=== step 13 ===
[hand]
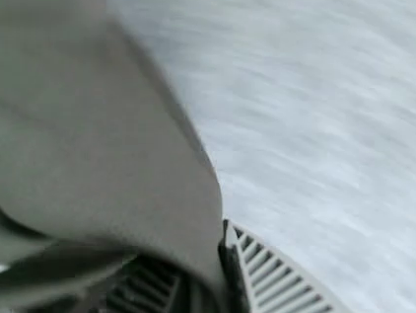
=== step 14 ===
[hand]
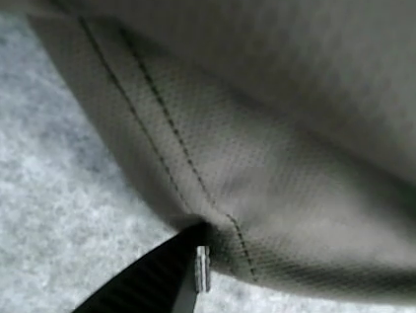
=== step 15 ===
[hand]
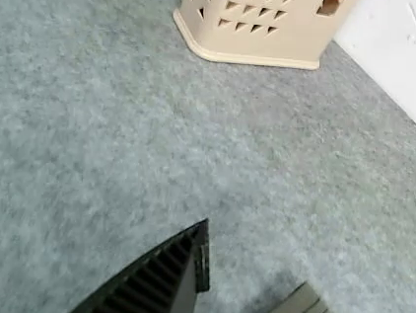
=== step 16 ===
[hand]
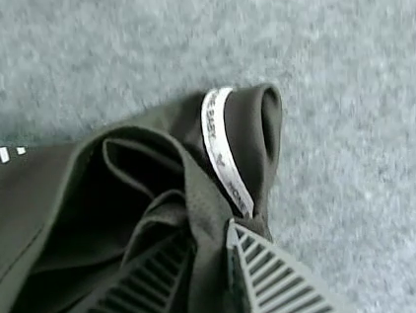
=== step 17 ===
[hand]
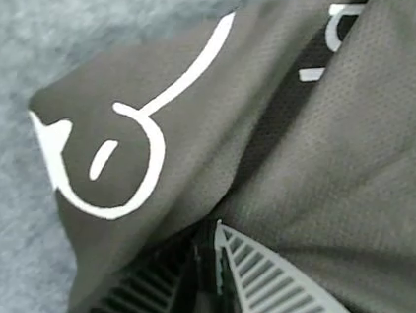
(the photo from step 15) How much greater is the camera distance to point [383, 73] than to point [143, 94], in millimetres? about 164 millimetres
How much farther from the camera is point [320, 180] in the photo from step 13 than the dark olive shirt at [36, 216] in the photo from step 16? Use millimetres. 31 millimetres
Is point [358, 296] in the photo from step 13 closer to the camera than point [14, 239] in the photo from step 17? no
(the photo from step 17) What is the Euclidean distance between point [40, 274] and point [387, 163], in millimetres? about 105 millimetres
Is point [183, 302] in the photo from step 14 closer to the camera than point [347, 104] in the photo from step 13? yes
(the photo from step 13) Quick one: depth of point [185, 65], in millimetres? about 178 millimetres
